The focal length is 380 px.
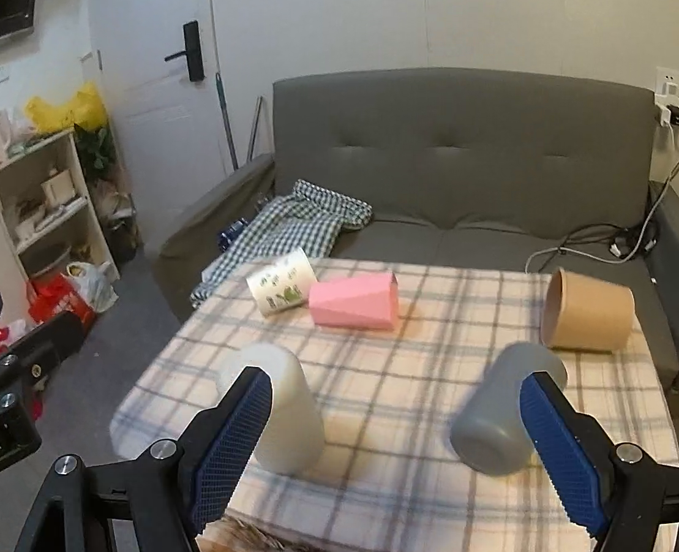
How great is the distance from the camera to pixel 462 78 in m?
0.877

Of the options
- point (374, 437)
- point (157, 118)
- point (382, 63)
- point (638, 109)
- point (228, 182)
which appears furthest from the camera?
point (157, 118)

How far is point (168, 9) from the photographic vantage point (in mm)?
1186

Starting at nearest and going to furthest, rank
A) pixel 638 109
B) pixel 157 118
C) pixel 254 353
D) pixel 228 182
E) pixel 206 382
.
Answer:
pixel 254 353 < pixel 206 382 < pixel 638 109 < pixel 228 182 < pixel 157 118

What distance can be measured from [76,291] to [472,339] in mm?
1642

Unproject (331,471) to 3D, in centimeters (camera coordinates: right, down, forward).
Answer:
(-1.2, 16.8, 29.6)

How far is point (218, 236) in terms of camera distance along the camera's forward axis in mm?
1084

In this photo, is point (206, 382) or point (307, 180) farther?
point (307, 180)

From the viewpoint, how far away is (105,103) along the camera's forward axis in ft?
5.344

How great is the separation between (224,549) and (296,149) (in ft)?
3.714

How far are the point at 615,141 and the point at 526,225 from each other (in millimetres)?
358

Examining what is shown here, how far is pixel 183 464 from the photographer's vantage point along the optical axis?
0.233ft

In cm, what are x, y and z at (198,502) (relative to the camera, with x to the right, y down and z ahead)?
(-3.1, 4.7, 6.5)

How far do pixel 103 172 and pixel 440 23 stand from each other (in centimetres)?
179.1

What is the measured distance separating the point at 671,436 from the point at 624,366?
0.345 feet

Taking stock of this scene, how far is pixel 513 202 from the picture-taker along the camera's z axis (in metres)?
0.946

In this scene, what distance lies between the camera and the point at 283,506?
0.889ft

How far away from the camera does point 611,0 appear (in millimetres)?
618

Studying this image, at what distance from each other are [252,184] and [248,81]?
1.380 feet

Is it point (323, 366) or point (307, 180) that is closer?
point (323, 366)

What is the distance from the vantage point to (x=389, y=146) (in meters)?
1.041

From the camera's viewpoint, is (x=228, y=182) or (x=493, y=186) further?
(x=228, y=182)

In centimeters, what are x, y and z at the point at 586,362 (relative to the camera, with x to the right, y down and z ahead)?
(26.4, 9.7, 33.7)
